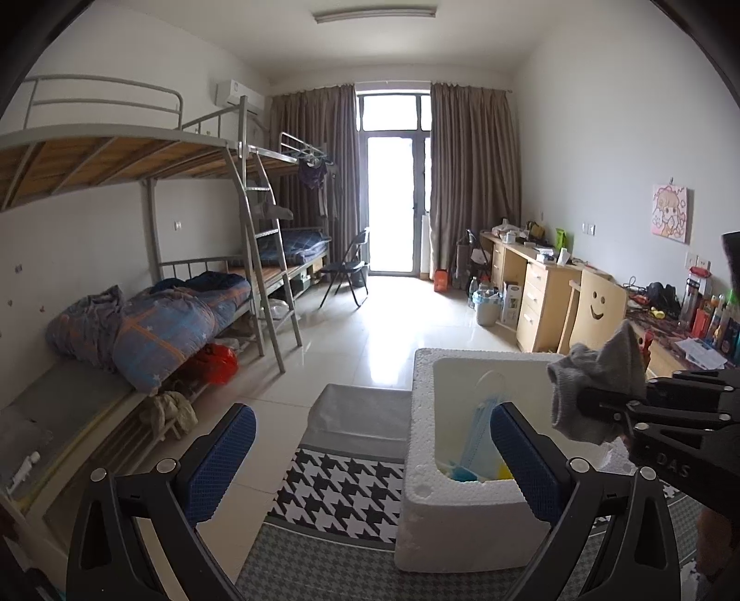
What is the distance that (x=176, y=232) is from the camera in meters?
2.019

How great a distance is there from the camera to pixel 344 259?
3116 millimetres

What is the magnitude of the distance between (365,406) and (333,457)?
116 millimetres

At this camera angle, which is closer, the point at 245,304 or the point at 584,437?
the point at 584,437

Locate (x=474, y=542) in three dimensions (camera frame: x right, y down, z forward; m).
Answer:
(0.074, 0.159, 0.150)

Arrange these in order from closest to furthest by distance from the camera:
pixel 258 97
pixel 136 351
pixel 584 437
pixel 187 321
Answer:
pixel 584 437 → pixel 136 351 → pixel 187 321 → pixel 258 97

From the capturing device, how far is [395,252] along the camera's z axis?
378.0 cm

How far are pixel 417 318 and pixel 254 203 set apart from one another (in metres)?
1.716

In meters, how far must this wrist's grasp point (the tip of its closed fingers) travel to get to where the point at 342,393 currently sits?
0.357

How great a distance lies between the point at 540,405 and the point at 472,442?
3.40 inches

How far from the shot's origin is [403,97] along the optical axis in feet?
9.604

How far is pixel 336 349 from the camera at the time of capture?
210.0cm

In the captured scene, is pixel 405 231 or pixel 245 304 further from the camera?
pixel 405 231

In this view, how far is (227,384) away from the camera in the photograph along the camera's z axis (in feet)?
5.348

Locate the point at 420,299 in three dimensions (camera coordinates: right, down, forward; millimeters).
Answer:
(529, -247, 3078)

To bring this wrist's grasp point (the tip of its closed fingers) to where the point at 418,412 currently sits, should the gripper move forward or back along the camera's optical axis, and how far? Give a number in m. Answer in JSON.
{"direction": "forward", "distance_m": 0.071}

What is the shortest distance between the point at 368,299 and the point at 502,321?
56.18 inches

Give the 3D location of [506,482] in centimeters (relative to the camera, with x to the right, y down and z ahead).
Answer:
(8.0, 9.6, 13.7)

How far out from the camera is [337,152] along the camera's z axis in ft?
10.349

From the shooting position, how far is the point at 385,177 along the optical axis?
11.144ft

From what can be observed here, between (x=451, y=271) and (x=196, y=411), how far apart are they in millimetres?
3068

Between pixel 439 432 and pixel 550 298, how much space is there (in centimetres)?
169.5

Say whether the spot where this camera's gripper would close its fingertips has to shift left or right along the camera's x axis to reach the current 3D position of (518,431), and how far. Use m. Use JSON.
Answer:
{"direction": "right", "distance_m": 0.052}

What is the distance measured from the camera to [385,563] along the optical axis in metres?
0.207

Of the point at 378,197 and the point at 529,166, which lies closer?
the point at 529,166

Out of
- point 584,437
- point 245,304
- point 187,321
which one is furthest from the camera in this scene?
point 245,304

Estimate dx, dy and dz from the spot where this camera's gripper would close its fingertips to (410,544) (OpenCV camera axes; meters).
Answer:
(0.028, 0.129, 0.030)
